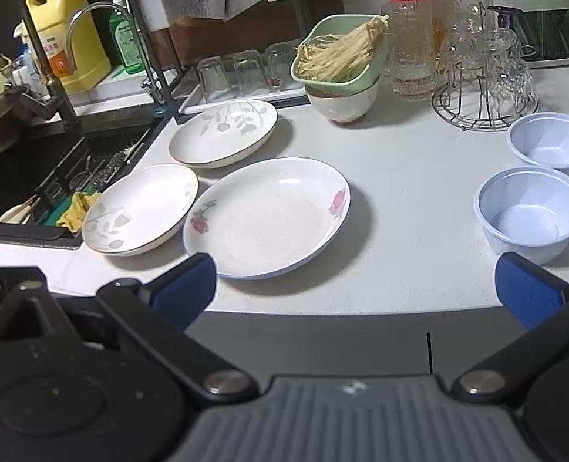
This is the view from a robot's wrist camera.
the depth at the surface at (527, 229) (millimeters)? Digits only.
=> 413
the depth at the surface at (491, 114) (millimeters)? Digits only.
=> 575
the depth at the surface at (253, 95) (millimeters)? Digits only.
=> 801
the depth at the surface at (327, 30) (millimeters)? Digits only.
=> 646
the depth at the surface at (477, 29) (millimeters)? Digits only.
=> 545
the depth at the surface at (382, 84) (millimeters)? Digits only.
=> 727
